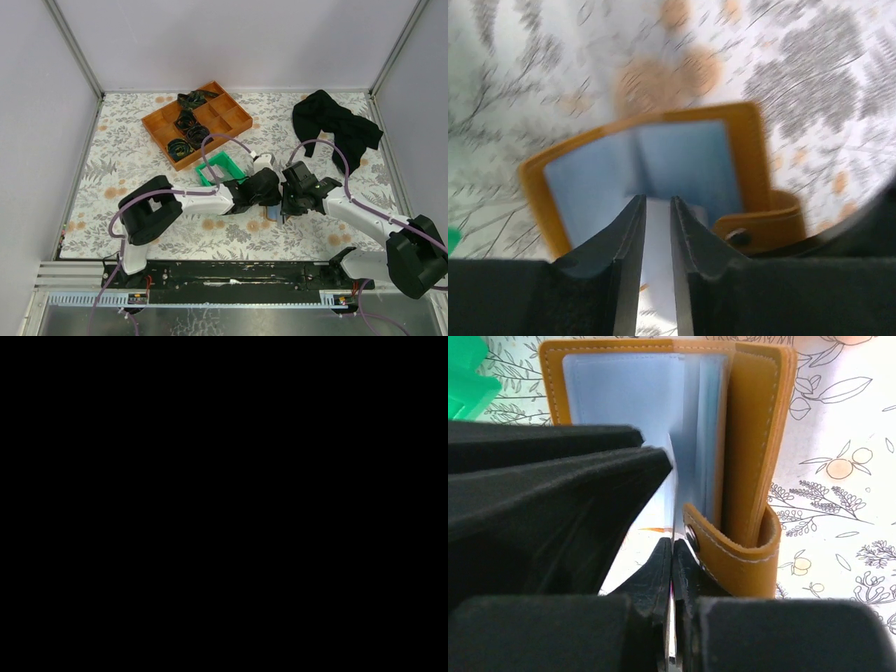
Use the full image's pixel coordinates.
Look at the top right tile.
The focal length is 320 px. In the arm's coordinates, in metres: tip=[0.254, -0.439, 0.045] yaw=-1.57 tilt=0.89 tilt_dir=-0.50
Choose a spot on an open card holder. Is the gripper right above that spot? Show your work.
Open card holder: pixel (592, 172)
Spot straight below the gripper: (633, 191)
Offset right in the image ≈ -0.022 m
Offset up in the image ≈ 0.012 m
Image right, in the arm's axes = (cos(yaw), sin(yaw)) = (cos(-1.57), sin(-1.57)) = (0.001, -1.000)
Image up, in the arm's axes = (-sin(yaw), cos(yaw)) = (1.000, 0.001)
Move = offset right · image right + offset up · image up = -0.022 · (0.001, -1.000) + 0.012 · (1.000, 0.001) = (0.012, 0.022) m
New position = tip + move = (0.254, -0.439) + (0.012, 0.022) = (0.266, -0.417) m
Distance to move = √(0.012² + 0.022²) = 0.025 m
Lined up (within 0.02 m)? 0.025 ≥ 0.02, so no
